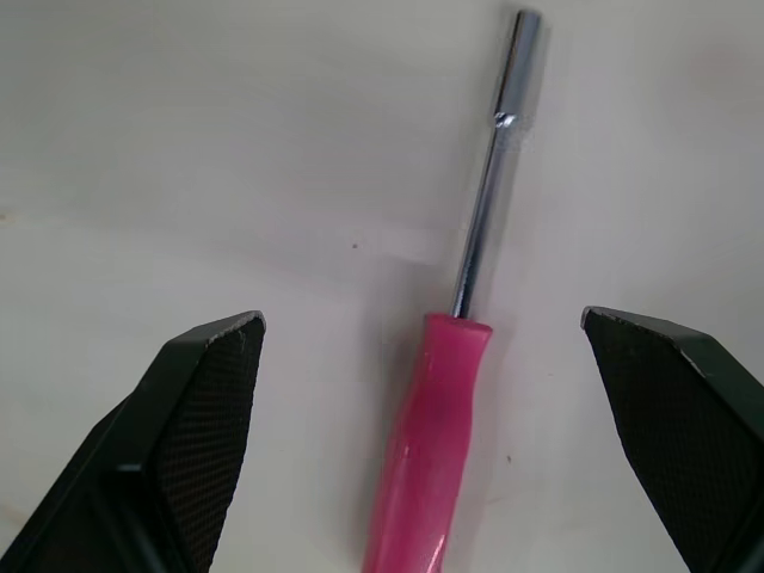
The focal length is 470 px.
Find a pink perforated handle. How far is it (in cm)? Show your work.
Position in the image: (427, 444)
Endpoints: (390, 440), (466, 457)
Apparent span = sqrt((466 - 390)**2 + (457 - 440)**2) = 78 px
Actual span ~ 2.0 cm
Depth = focal length * actual span / apparent span = 470 * 2.0 / 78 = 12.1 cm
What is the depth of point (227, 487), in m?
0.08
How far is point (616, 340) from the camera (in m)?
0.09
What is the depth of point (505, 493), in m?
0.12
